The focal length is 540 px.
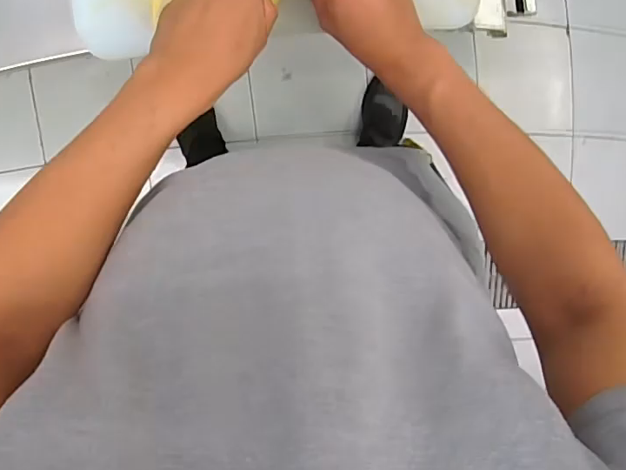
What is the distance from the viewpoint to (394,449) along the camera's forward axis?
18.0 centimetres

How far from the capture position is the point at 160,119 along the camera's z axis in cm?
35.0

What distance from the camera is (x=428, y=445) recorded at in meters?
0.186

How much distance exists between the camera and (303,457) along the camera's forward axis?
0.166 m

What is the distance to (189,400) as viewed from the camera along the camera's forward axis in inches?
7.64

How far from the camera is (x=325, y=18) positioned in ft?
1.431

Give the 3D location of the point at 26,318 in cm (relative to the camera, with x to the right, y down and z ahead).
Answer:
(-18.0, 5.1, 29.9)

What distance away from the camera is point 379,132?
142.8 centimetres

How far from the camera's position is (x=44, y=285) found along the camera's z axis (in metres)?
0.308

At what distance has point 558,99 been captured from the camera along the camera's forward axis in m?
1.389
